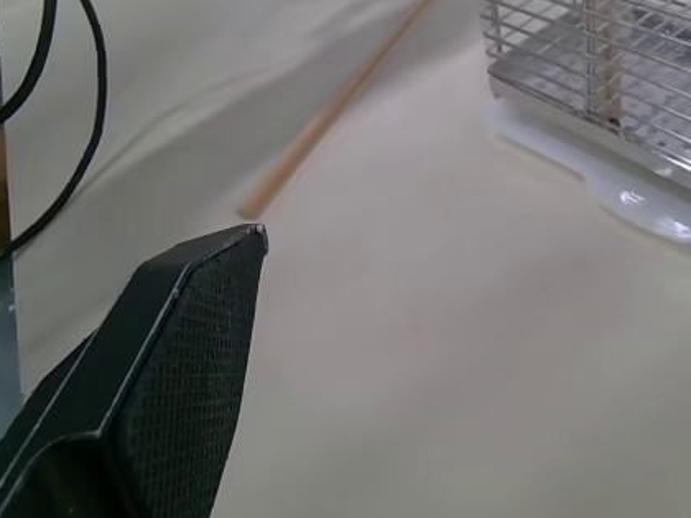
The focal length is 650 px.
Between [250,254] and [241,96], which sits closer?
[250,254]

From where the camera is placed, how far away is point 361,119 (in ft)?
1.164

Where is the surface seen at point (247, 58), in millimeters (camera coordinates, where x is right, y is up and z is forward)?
(-65, 134, 430)

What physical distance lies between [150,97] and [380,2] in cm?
16.9

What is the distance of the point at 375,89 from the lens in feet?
1.216

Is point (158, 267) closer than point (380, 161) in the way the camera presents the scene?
Yes

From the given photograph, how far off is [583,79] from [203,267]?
0.831 ft

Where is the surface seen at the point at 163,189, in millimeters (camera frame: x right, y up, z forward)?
(-97, 37, 355)

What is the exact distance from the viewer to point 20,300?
0.328 m

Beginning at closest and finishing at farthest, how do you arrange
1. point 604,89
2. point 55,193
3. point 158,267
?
point 158,267
point 604,89
point 55,193

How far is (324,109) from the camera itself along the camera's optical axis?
370 mm

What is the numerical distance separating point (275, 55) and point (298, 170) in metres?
0.127

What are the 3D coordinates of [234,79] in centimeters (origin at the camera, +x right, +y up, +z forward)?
(-7.1, 11.5, 41.5)

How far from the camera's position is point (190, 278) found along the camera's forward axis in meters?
0.077

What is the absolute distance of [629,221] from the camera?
257mm

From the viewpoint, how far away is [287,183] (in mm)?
332

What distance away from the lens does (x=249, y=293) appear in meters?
0.096

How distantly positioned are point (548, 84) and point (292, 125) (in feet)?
0.470

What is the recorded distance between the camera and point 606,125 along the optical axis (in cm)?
26.7

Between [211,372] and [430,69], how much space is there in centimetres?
32.3

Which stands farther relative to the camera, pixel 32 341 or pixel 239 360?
pixel 32 341

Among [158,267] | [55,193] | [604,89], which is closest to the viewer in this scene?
[158,267]

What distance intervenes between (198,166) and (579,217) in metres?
0.205
